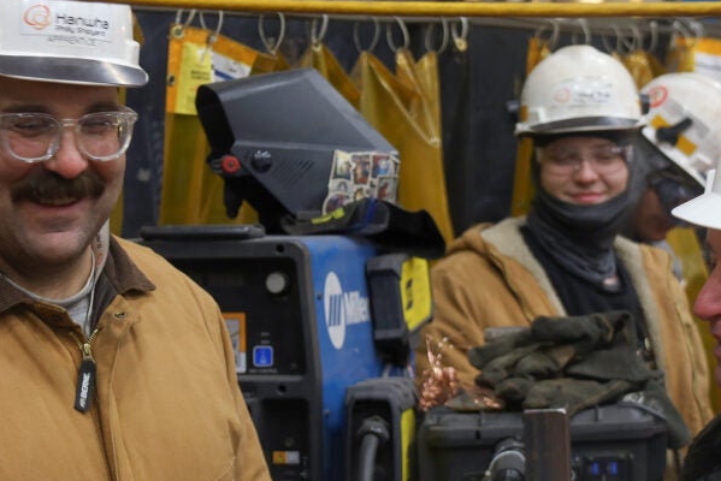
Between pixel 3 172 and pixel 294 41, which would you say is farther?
pixel 294 41

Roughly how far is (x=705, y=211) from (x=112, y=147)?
89 centimetres

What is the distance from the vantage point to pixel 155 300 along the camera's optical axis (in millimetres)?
2468

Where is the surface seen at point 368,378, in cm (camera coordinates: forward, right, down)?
(324, 2, 28)

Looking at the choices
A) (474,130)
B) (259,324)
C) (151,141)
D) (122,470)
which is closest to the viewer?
(122,470)

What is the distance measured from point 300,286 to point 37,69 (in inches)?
31.6

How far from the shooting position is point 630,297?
434cm

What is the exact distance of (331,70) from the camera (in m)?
4.46

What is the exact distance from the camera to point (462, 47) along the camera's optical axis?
16.6 ft

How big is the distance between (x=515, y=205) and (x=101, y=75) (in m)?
2.98

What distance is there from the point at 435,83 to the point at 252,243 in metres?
1.96

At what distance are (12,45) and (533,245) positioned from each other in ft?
7.14

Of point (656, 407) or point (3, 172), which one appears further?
point (656, 407)

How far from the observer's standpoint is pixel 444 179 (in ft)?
17.1

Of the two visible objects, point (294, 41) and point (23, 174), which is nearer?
point (23, 174)

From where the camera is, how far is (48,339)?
2.22m

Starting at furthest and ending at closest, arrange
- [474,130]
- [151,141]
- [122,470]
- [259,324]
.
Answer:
[474,130]
[151,141]
[259,324]
[122,470]

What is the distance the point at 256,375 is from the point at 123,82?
0.82 meters

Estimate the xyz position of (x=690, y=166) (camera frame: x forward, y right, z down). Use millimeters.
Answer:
(5132, 1077, -242)

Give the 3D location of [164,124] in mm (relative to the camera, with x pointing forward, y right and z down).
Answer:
(4052, -503, -298)

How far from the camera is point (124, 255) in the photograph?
244cm

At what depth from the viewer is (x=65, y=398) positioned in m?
2.19

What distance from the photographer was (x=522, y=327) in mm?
3703
